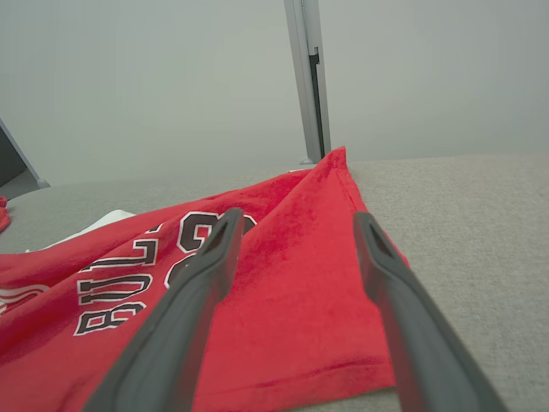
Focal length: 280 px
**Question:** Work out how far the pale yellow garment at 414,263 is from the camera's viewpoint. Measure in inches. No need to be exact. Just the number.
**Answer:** no pale yellow garment visible

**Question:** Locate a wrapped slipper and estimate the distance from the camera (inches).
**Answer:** not in this picture

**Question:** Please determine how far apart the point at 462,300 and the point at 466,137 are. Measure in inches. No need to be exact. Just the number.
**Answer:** 22

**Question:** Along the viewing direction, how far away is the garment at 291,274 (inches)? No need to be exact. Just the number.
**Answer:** 9

